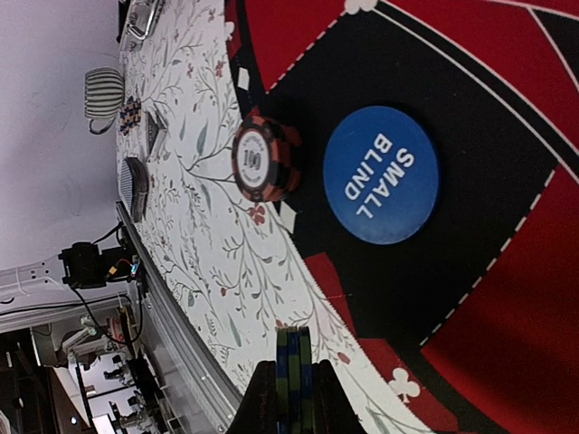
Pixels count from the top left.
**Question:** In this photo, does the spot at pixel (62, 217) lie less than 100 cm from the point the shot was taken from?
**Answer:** Yes

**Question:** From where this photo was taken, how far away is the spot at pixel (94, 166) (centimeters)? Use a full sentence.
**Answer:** The camera is separated from the spot at pixel (94, 166) by 65.0 cm.

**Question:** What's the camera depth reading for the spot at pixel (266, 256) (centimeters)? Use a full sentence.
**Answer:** The camera sees the spot at pixel (266, 256) at a depth of 17.6 cm.

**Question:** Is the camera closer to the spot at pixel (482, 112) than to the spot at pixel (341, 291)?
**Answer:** Yes

